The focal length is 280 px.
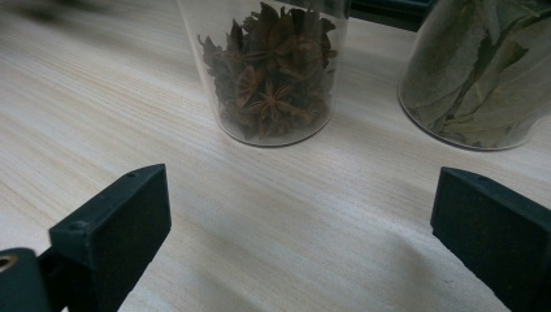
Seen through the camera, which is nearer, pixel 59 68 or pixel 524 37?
pixel 524 37

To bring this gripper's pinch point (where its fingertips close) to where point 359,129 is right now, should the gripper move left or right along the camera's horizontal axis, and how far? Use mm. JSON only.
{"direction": "right", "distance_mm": 32}

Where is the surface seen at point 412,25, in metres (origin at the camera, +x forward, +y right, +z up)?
(0.181, 0.089, 0.084)

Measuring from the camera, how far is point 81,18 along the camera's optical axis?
8.54 inches

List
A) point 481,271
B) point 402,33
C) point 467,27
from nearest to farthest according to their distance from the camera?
point 481,271, point 467,27, point 402,33

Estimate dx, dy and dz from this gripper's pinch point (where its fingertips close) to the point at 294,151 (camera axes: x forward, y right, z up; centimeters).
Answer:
(2.1, 0.0, 0.9)

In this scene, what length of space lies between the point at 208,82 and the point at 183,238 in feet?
0.211

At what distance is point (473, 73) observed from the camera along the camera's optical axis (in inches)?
4.08

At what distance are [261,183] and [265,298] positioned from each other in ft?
0.150

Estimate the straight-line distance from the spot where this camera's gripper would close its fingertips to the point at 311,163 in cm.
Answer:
1.8

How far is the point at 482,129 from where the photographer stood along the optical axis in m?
0.117

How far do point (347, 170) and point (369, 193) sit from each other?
0.53 inches

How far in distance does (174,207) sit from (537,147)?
0.163 meters

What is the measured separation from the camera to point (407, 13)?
18.4 centimetres

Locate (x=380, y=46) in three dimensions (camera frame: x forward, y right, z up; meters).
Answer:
(0.174, 0.065, 0.068)

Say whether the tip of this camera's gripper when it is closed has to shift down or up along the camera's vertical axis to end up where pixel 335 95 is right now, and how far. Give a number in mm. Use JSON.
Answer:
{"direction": "up", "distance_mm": 36}

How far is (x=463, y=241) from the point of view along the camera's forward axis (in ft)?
0.249

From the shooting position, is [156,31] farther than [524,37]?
Yes

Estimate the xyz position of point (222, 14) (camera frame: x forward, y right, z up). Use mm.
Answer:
(88, -16, 44)

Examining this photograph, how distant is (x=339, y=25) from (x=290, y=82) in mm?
27

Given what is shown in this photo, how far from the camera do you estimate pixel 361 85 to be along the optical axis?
0.156m

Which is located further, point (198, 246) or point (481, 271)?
point (198, 246)

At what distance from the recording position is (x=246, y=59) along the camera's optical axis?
0.328 ft

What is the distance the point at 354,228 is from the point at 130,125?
0.402ft

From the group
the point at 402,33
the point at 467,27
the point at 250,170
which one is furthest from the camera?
the point at 402,33

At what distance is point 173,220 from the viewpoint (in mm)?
117

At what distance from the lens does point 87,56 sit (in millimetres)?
188
